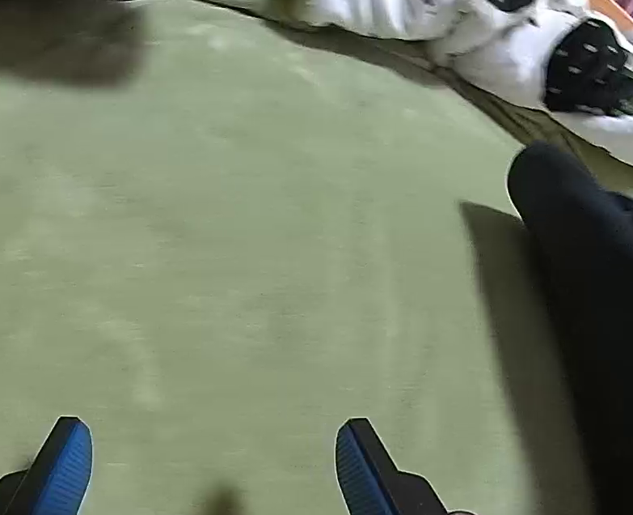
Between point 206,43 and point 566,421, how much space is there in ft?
1.192

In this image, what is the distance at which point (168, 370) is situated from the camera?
0.168 meters

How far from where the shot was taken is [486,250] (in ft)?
1.102

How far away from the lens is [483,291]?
0.301 metres

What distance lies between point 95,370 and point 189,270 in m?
0.064

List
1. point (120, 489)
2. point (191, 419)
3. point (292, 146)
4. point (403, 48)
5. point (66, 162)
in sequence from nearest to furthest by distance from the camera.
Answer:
point (120, 489) → point (191, 419) → point (66, 162) → point (292, 146) → point (403, 48)

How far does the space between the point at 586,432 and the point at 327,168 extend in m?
0.226

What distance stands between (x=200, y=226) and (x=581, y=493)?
0.828 feet

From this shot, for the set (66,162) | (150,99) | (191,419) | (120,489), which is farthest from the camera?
(150,99)

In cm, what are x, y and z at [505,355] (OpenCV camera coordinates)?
(11.1, 5.3, 27.0)

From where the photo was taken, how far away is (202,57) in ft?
1.110

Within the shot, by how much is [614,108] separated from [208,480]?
0.575 m

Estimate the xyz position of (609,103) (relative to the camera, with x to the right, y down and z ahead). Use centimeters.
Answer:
(34.9, -18.1, 48.9)

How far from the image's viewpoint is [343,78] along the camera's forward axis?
1.401ft

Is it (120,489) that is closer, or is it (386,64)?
(120,489)

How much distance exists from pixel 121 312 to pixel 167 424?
0.154ft

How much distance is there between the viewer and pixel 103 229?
0.196 m

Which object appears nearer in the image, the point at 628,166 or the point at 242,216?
the point at 242,216

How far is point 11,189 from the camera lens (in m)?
0.186

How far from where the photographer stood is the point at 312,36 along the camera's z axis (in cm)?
47.1

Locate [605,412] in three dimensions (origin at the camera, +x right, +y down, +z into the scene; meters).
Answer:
(0.161, 0.077, 0.228)

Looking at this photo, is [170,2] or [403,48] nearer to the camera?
[170,2]

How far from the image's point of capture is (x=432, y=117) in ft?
1.499
